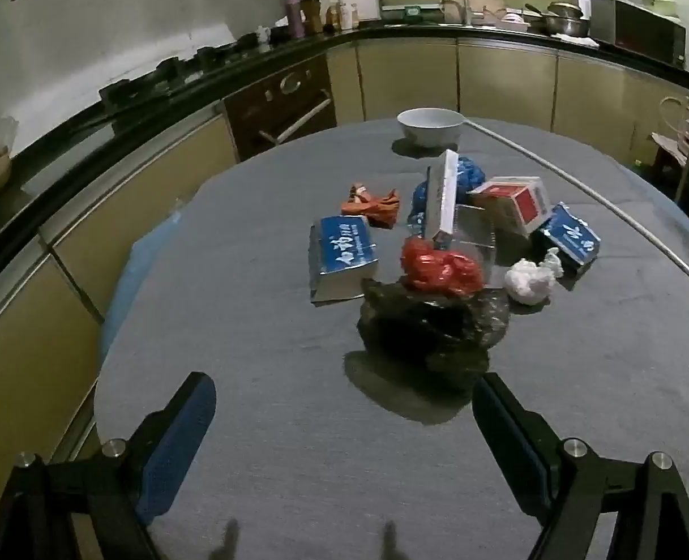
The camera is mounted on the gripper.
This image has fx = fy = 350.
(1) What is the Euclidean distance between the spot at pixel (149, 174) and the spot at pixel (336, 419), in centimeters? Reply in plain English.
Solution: The 3D distance between the spot at pixel (149, 174) and the spot at pixel (336, 419) comes to 45.6 cm.
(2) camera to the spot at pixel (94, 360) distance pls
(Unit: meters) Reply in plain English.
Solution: Along the camera's viewing axis, the spot at pixel (94, 360) is 0.395 m out.
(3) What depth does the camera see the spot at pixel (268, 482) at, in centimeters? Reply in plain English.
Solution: Along the camera's viewing axis, the spot at pixel (268, 482) is 21.5 cm out.
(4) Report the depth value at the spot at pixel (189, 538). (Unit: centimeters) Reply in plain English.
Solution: The spot at pixel (189, 538) sits 18.1 cm from the camera.
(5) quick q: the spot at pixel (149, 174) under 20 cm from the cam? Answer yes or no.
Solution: no
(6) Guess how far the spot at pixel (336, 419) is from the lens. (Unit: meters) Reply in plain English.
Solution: From where the picture was taken, the spot at pixel (336, 419) is about 0.249 m away.
